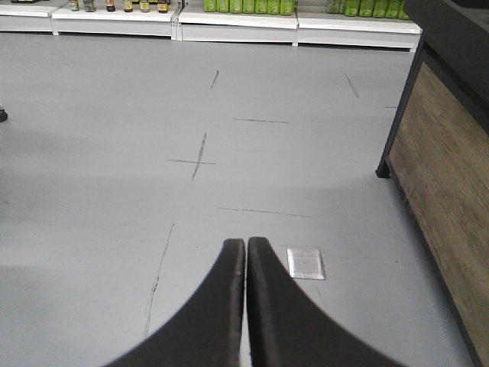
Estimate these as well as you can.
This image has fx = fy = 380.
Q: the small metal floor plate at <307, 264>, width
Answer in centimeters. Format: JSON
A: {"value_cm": 11.5}
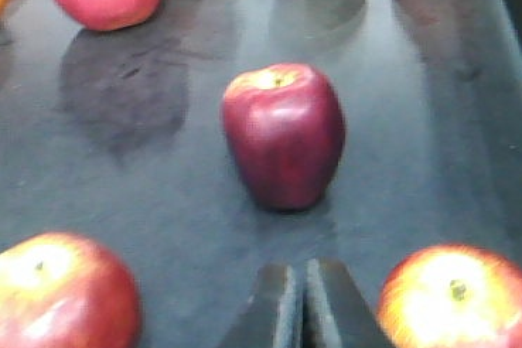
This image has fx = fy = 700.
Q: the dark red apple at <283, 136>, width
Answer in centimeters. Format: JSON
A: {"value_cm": 6.9}
